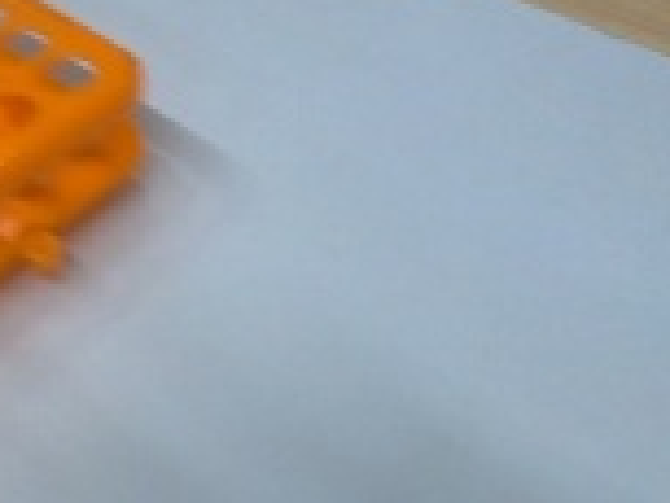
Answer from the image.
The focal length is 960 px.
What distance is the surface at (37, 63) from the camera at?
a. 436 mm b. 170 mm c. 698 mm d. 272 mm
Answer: d. 272 mm
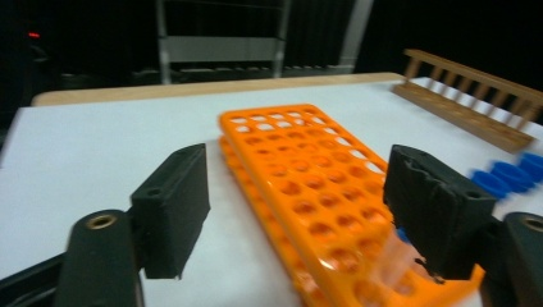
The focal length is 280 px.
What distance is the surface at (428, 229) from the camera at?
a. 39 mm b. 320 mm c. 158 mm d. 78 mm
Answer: d. 78 mm
